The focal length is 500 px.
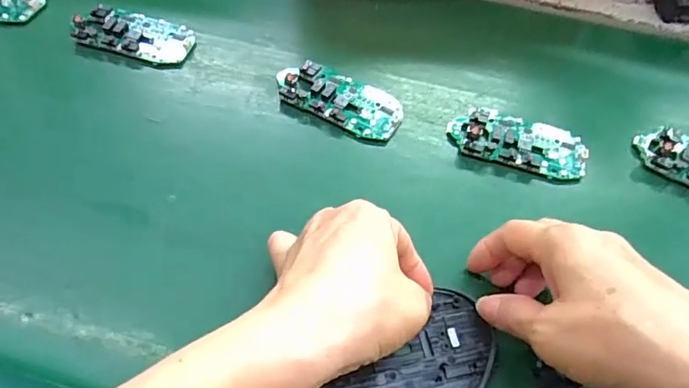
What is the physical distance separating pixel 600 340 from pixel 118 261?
0.26 metres

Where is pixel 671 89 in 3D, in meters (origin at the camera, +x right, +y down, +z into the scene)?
(0.316, -0.101, 0.487)

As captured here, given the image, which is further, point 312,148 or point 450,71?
point 450,71

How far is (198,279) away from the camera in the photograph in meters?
0.31

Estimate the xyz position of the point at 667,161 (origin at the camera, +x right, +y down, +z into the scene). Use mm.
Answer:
(231, -23, 361)

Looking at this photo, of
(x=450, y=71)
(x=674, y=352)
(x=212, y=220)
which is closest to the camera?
(x=674, y=352)

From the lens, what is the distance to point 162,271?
1.005 feet

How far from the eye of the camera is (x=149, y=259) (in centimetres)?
31.0

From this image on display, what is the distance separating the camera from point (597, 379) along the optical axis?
8.25 inches

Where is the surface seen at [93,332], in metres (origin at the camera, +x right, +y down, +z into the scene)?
(-0.137, 0.076, 0.276)

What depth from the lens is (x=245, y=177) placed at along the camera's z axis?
0.35m

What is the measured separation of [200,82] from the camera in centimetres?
38.6

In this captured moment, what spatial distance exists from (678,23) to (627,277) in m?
0.35

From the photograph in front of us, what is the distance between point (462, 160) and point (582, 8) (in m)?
0.21

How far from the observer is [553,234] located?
24.3cm

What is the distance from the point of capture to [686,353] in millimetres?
185

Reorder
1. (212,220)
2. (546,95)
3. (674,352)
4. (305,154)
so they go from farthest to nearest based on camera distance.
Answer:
(546,95)
(305,154)
(212,220)
(674,352)

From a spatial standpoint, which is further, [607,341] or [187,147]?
[187,147]

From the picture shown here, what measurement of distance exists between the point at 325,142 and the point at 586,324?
219mm

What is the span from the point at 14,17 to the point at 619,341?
1.539ft

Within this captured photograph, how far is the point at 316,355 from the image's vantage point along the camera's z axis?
0.623 feet

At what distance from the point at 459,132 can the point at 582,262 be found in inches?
6.42
